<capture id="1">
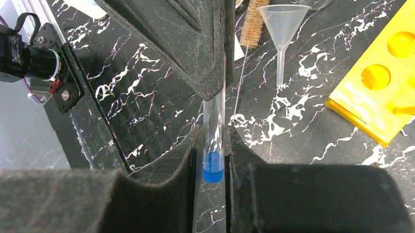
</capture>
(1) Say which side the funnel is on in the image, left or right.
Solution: right
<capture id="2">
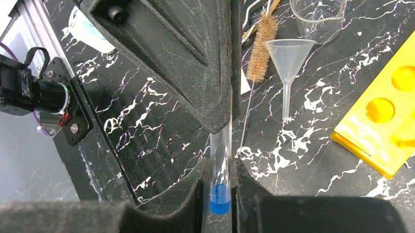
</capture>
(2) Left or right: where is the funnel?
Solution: right
